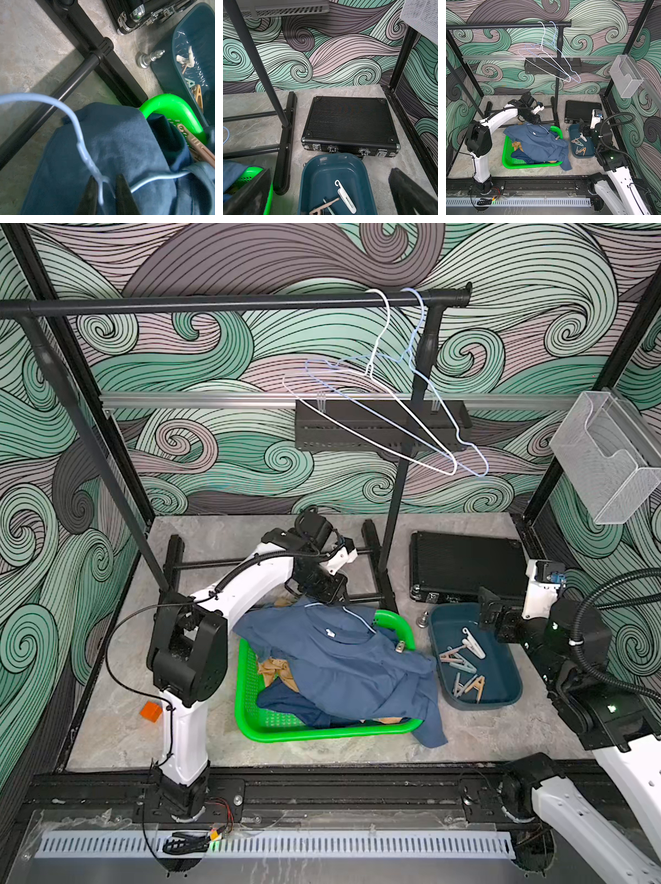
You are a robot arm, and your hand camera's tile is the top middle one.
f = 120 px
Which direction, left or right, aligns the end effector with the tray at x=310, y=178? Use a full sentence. With respect to the fingers, the tray at x=310, y=178 is located on the left.
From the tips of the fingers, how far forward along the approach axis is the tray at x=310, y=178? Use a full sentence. Along the tool axis, the tray at x=310, y=178 sits beyond the tool tip by 0.157 m.
